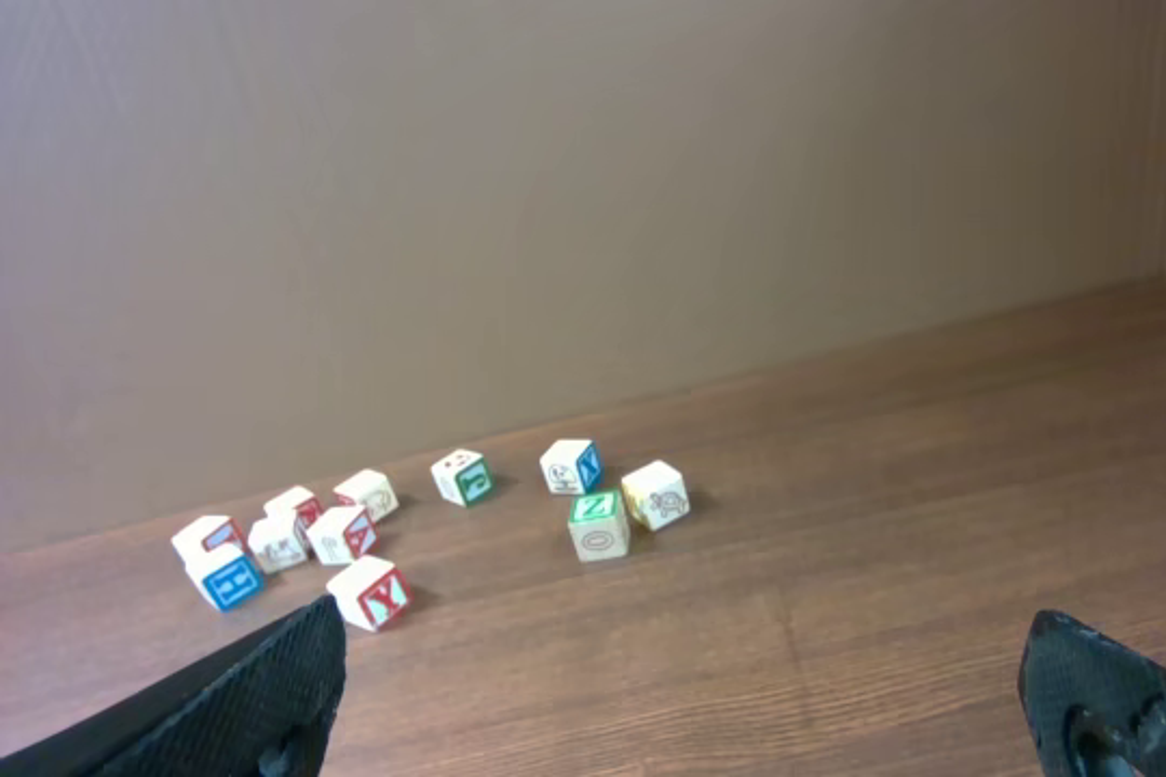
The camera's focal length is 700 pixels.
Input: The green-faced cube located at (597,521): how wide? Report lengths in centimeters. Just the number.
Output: 3.6
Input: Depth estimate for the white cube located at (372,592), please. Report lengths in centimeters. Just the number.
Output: 41.5
